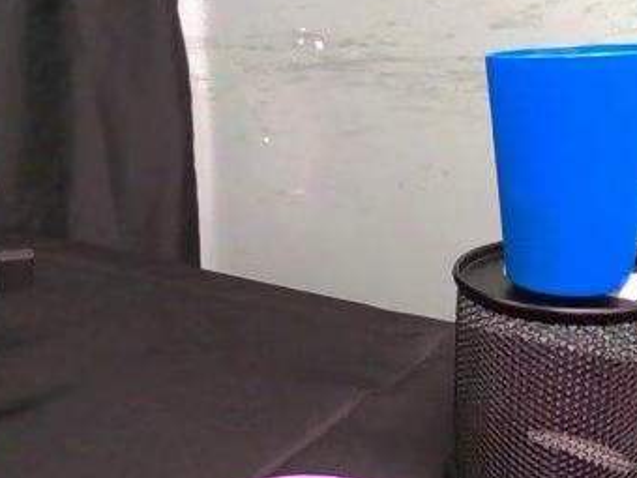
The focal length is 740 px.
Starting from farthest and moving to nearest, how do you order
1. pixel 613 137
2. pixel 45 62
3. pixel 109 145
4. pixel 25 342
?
pixel 109 145
pixel 45 62
pixel 25 342
pixel 613 137

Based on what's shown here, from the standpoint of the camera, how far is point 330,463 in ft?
1.106

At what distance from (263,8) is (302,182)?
8.43 inches

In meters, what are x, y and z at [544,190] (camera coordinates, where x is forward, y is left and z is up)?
(0.249, -0.074, 0.016)

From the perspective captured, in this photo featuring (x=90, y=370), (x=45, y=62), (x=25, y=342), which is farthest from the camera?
(x=45, y=62)

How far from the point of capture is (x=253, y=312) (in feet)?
1.759

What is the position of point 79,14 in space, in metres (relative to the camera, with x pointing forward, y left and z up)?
(0.869, 0.282, 0.265)

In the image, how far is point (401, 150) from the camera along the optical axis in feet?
2.752

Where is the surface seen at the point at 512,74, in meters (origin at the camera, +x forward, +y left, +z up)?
(0.241, -0.061, 0.052)

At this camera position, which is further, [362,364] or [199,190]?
[199,190]

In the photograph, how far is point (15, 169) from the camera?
0.848 meters

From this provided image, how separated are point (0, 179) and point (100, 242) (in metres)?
0.150

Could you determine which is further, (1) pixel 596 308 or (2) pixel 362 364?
(2) pixel 362 364

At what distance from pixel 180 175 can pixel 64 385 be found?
561 millimetres

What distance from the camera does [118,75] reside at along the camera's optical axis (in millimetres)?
907

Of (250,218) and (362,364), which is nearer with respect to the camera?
(362,364)

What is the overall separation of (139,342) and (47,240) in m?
0.326

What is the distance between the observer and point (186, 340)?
1.598ft

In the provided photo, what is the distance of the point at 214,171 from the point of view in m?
1.014

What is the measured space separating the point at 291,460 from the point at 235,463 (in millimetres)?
26

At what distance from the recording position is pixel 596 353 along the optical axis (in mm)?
253

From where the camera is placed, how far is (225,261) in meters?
1.038

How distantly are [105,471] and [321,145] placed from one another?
619mm
